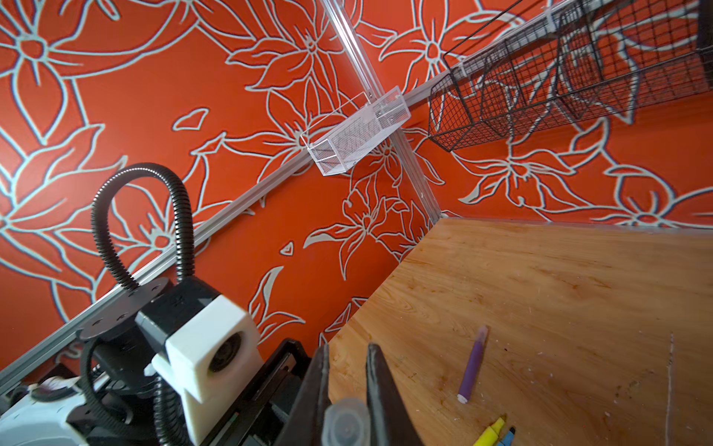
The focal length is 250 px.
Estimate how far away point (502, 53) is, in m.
0.462
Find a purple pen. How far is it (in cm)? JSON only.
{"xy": [476, 354], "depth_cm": 44.0}
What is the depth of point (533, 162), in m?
0.572
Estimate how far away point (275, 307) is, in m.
0.677
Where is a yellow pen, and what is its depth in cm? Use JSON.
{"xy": [498, 425], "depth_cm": 34.9}
